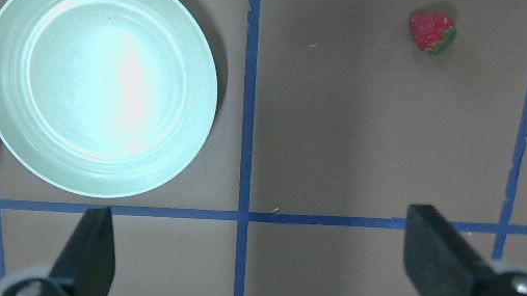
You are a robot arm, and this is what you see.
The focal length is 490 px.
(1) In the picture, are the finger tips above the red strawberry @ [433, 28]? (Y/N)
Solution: N.
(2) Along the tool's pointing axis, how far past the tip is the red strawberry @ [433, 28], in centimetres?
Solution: That'd be 23.1 centimetres.
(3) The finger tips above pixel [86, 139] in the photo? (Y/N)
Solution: N.
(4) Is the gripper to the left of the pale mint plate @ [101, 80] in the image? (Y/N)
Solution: N.
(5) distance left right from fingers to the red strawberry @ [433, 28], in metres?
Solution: Just about 0.144 metres right.
